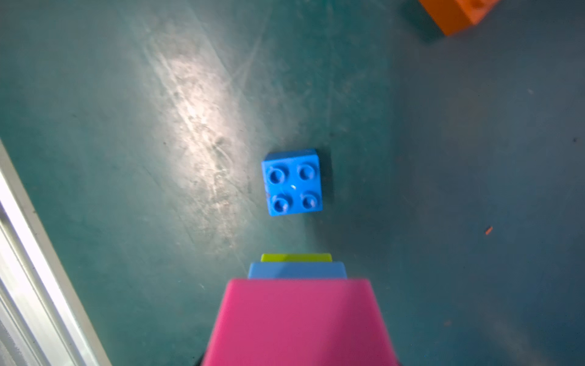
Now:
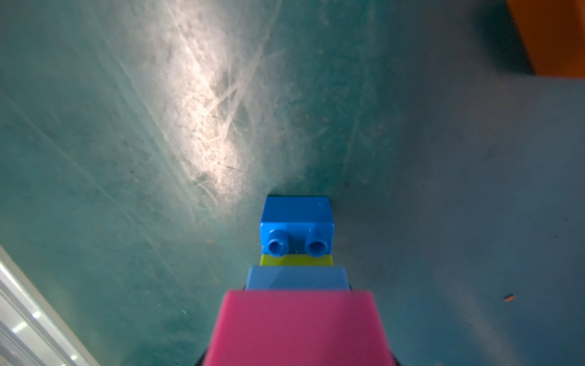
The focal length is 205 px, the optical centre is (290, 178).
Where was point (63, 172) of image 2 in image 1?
[110, 150]
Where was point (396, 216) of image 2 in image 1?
[375, 158]
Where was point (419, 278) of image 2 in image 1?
[407, 219]
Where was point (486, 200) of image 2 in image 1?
[442, 136]
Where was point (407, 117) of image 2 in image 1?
[367, 75]
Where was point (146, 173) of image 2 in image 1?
[176, 143]
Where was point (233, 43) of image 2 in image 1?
[240, 36]
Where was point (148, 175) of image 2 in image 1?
[177, 145]
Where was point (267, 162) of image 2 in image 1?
[269, 122]
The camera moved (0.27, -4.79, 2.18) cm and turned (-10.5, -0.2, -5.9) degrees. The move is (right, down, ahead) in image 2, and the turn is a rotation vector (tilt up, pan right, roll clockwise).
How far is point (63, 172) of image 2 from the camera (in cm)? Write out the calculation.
Match in image 1: (110, 150)
Lens distortion: small
Corrected for the turn = (110, 150) rotated by (10.5, 0.2, 5.9) degrees = (108, 91)
Shift in y = 91 - 172 = -81 px
Pixels from centre = 91 - 178 = -87 px
Depth = (focal length · move down - pixels from centre · move ahead) / shift = (205 · (-4.79) - (-87) · 2.18) / (-81) = (-981.95 - (-189.66)) / (-81) = -792.29 / (-81) = 9.8 cm
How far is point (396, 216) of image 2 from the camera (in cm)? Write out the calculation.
Match in image 1: (375, 158)
Lens distortion: small
Corrected for the turn = (375, 158) rotated by (10.5, 0.2, 5.9) degrees = (382, 128)
Shift in y = 128 - 216 = -88 px
Pixels from centre = 128 - 178 = -50 px
Depth = (focal length · move down - pixels from centre · move ahead) / shift = (205 · (-4.79) - (-50) · 2.18) / (-88) = (-981.95 - (-109)) / (-88) = -872.95 / (-88) = 9.9 cm
